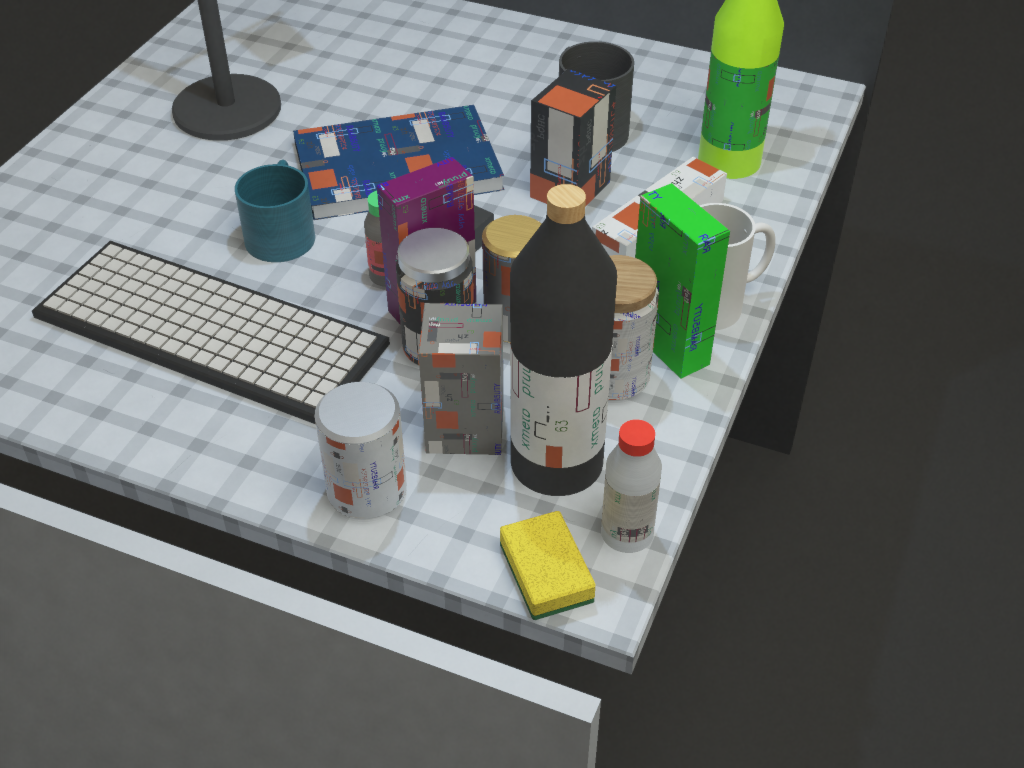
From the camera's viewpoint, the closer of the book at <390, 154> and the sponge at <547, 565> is the sponge.
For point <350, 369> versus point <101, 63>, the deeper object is point <101, 63>.
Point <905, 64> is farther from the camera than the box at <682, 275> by 1.8 metres.
